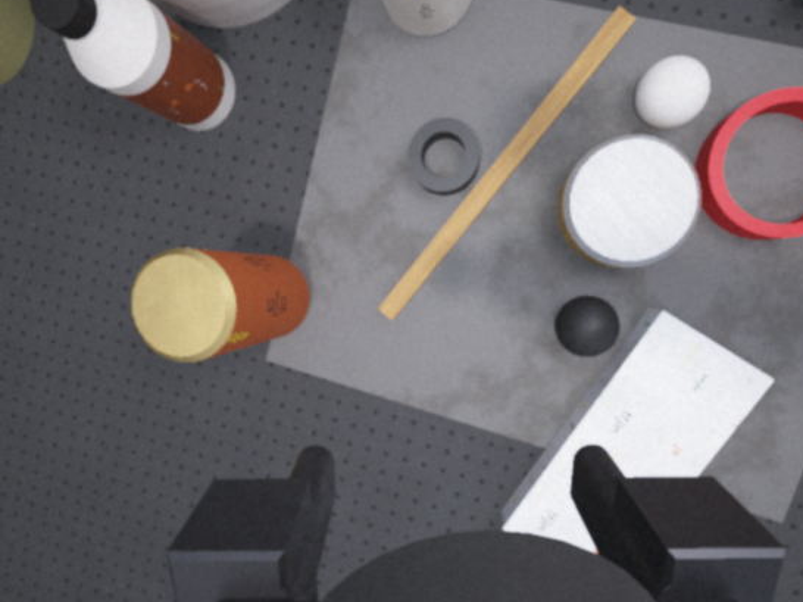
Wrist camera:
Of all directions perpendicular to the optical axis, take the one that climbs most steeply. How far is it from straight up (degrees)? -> around 79°
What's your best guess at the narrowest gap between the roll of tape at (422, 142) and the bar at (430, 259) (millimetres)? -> around 5 mm
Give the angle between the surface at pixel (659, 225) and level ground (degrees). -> around 0°
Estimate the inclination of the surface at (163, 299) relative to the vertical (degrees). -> around 90°
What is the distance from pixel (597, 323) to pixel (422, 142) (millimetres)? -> around 174 mm
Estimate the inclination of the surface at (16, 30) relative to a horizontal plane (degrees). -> around 90°
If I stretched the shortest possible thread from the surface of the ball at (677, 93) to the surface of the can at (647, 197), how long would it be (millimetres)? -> around 10 mm
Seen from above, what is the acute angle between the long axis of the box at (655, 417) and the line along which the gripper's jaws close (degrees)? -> around 57°
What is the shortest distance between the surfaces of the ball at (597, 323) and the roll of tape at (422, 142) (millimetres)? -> around 110 mm
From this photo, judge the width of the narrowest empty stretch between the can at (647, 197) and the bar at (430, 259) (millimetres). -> around 32 mm
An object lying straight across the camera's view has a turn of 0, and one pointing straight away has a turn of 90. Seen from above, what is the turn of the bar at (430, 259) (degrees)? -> around 51°
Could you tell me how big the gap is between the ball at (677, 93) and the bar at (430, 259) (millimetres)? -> around 30 mm
